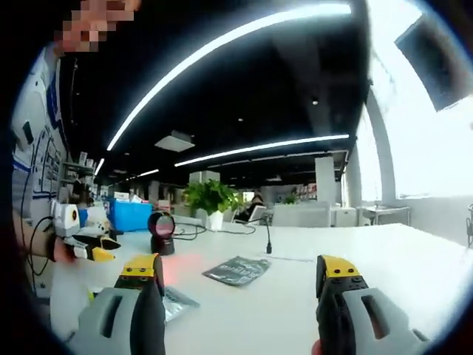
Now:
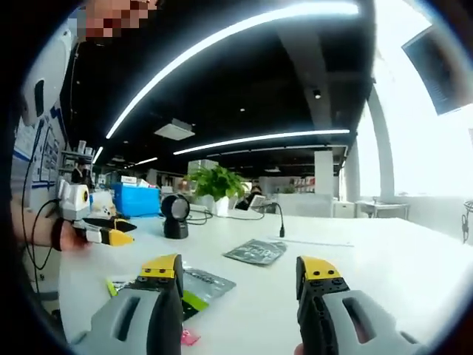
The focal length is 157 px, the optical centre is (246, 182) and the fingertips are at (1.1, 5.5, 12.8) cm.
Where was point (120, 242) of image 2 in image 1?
[102, 259]
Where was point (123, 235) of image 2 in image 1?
[104, 253]
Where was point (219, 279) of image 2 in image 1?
[186, 299]
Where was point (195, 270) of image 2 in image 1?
[168, 289]
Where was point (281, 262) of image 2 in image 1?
[261, 282]
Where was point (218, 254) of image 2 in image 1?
[199, 273]
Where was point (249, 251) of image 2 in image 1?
[229, 269]
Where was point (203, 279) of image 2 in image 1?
[171, 297]
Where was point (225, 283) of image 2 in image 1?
[188, 303]
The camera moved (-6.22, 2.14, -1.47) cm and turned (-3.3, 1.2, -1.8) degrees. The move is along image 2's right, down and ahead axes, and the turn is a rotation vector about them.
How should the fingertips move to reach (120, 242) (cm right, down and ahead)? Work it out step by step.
In image 1: (102, 259)
Lens distortion: too large to triangulate
Depth by eye ≈ 19.4 cm
Right of the camera ≈ -22.3 cm
Down from the camera ≈ 10.7 cm
Offset = (right, down, depth) - fingertips = (-22.3, 10.7, 19.4) - (1.1, 5.5, 12.8) = (-23.4, 5.2, 6.6) cm
Between the fingers? no
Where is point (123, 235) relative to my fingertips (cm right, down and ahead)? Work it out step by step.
In image 1: (104, 253)
Lens distortion: too large to triangulate
Depth by eye ≈ 20.2 cm
Right of the camera ≈ -21.8 cm
Down from the camera ≈ 9.4 cm
Offset = (right, down, depth) - fingertips = (-21.8, 9.4, 20.2) - (1.1, 5.5, 12.8) = (-22.9, 3.9, 7.4) cm
Between the fingers? no
